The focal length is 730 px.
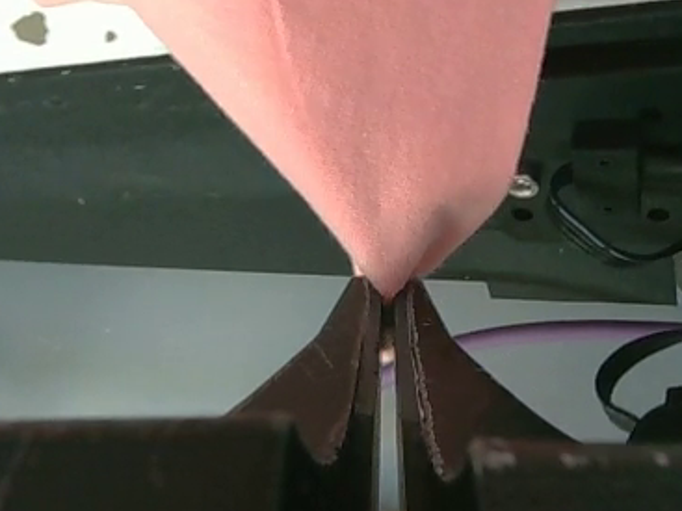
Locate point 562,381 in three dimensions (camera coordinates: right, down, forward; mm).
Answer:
(96, 54, 315)

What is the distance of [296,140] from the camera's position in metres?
0.13

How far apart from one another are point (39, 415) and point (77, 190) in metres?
0.40

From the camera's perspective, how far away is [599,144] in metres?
0.19

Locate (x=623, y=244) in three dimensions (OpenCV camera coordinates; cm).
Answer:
(9.0, -0.4, 22.7)

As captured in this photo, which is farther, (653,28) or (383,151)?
(653,28)

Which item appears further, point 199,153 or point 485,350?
point 485,350

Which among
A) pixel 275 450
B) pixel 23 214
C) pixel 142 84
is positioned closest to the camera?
pixel 275 450

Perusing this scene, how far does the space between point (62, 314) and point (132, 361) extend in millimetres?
54

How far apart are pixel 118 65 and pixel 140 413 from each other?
335mm

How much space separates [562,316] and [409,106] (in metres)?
0.18

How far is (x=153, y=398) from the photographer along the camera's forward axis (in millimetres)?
515

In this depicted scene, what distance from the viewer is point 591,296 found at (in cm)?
26.2

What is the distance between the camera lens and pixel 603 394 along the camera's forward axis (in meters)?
0.28

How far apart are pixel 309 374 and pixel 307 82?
0.06m

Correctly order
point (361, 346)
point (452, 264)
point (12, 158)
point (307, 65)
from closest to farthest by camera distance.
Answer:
point (361, 346), point (307, 65), point (452, 264), point (12, 158)

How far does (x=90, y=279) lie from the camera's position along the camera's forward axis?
0.38 m

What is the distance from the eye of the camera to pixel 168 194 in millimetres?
292

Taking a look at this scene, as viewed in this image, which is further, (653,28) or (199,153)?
(199,153)

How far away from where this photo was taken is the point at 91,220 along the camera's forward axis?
0.33 meters

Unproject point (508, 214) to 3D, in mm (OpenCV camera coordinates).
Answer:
(54, -13, 232)

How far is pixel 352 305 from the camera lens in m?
0.12

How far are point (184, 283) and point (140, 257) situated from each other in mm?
24
